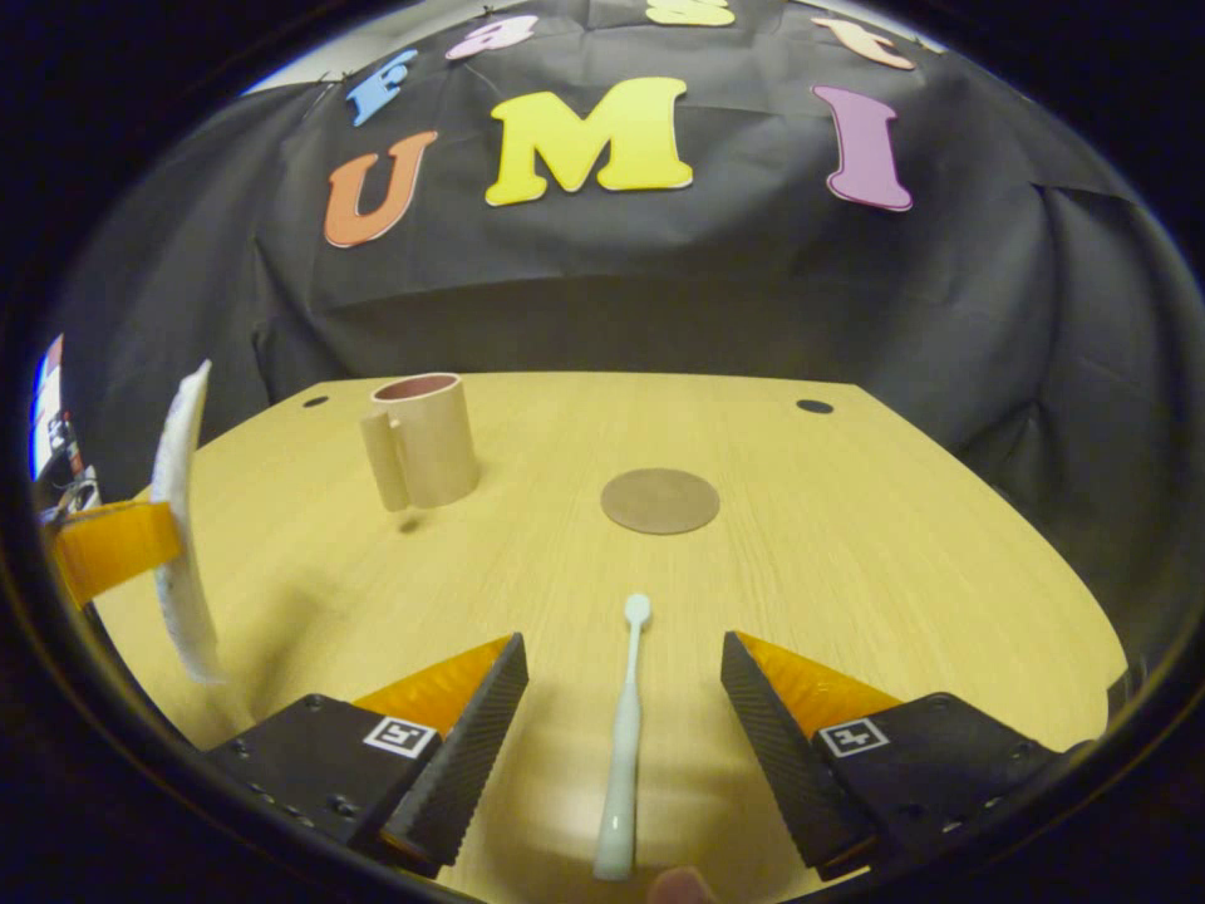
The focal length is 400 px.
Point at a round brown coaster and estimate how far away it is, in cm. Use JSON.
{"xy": [659, 500], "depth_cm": 30.9}
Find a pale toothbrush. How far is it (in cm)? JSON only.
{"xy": [624, 740], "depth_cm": 12.9}
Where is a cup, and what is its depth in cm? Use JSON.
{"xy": [421, 440], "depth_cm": 26.5}
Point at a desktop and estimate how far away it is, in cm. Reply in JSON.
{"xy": [891, 565], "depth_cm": 22.9}
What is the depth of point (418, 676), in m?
0.101
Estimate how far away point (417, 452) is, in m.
0.268
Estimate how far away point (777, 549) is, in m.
0.255
